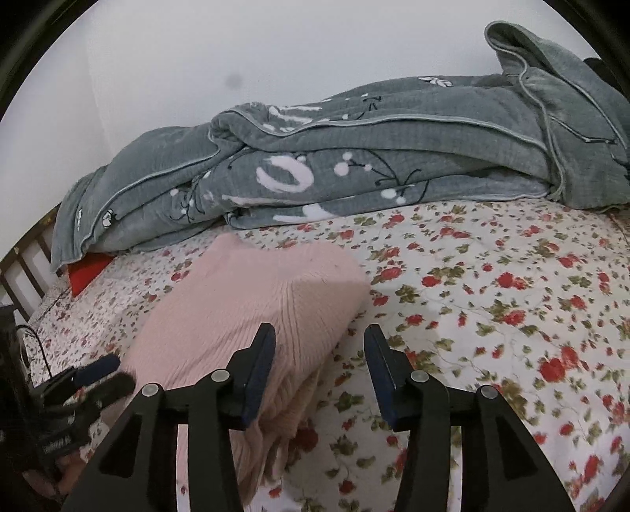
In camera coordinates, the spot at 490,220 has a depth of 26 cm.
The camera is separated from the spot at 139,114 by 63 cm.
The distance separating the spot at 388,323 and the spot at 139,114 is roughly 112 cm.
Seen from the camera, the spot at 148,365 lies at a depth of 14 cm.
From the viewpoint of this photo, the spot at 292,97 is 56 cm away.
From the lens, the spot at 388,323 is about 19 cm away.
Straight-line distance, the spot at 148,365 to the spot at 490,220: 40 cm.
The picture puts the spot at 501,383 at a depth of 11 cm.
